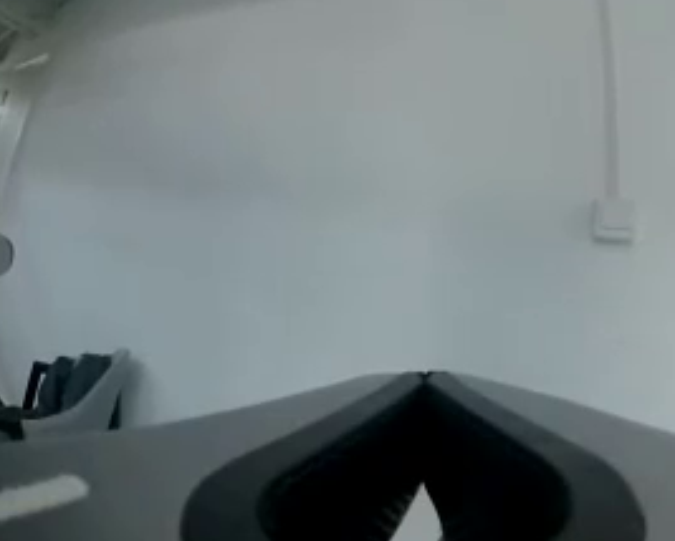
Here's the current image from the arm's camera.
please estimate depth for the point at [251, 190]
No need to be exact.
1.07 meters
Which is nearest the camera out of the point at [228, 398] and the point at [630, 24]?
the point at [630, 24]
How far does the camera sit from the point at [585, 102]? No need to be exact.
0.67 meters
